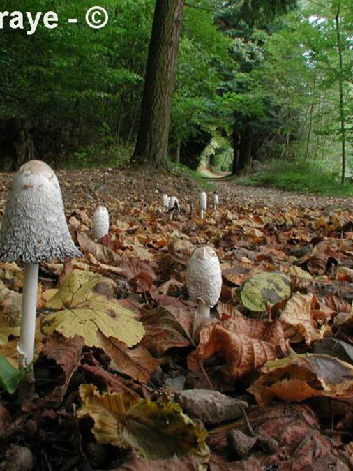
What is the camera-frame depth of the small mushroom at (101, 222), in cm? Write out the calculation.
Opposite edges: (99, 205), (99, 239)
True size across the view ≈ 6.4 cm
Size in pixels = 239 - 205 = 34 px
Focal length ≈ 490 px
Distance from the camera = focal length * true size / size in pixels = 490 * 6.4 / 34 = 92.2 cm
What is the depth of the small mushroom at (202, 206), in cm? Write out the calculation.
Opposite edges: (202, 190), (202, 218)
True size across the view ≈ 9.3 cm
Size in pixels = 218 - 190 = 28 px
Distance from the camera = focal length * true size / size in pixels = 490 * 9.3 / 28 = 162.8 cm
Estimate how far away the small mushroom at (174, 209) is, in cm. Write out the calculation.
Opposite edges: (170, 196), (172, 218)
True size across the view ≈ 7.5 cm
Size in pixels = sqrt((172 - 170)^2 + (218 - 196)^2) = 22 px
Distance from the camera = focal length * true size / size in pixels = 490 * 7.5 / 22 = 167.0 cm
